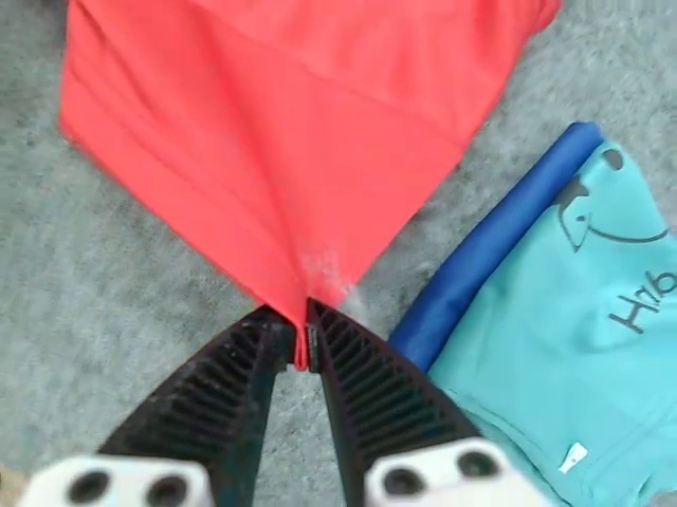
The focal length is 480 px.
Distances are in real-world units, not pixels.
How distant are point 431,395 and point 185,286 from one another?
0.472 feet

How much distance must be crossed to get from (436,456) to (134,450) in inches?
1.93

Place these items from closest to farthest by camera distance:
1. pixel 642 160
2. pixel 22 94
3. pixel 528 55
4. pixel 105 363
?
1. pixel 22 94
2. pixel 105 363
3. pixel 528 55
4. pixel 642 160

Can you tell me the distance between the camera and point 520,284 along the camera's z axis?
0.21 metres

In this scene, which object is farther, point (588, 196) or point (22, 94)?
point (588, 196)

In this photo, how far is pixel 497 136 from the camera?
0.23 metres

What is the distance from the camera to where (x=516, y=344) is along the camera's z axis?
0.21 metres

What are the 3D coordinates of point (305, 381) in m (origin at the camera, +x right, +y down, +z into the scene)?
(-0.014, 0.065, 0.232)

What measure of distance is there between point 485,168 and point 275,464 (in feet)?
0.58

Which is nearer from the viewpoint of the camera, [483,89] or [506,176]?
[483,89]

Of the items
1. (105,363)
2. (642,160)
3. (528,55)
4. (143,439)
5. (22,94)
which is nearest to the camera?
(143,439)

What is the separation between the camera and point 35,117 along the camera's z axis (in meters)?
0.18

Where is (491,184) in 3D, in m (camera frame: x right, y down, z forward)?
(0.079, -0.032, 0.239)

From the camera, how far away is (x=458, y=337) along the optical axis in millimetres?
210

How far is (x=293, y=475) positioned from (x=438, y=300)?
0.374ft

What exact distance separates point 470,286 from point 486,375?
0.04 m

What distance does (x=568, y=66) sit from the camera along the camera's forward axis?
0.24 m

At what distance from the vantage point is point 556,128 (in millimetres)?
243

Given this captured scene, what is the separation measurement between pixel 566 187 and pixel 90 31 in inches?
8.16

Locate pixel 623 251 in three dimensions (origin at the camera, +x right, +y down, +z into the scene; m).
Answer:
(0.143, 0.002, 0.237)

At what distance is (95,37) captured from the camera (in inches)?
6.58

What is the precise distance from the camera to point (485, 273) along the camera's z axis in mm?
224
